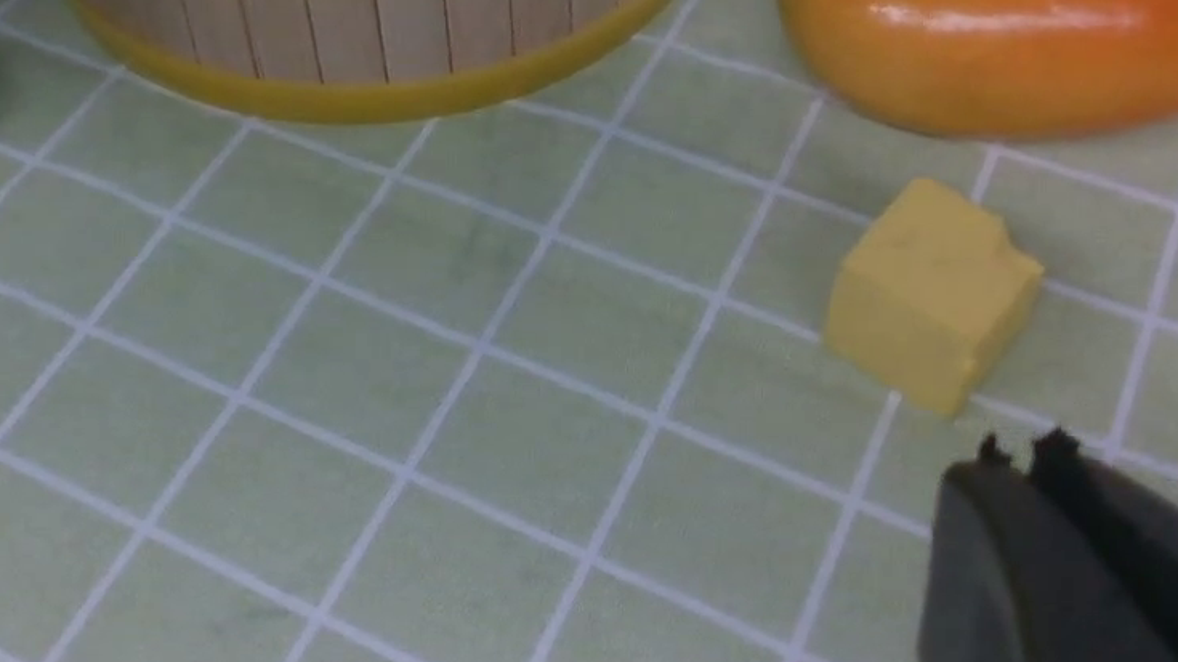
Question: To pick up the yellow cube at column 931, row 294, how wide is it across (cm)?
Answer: About 4.1 cm

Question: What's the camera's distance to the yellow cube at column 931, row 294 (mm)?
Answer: About 330 mm

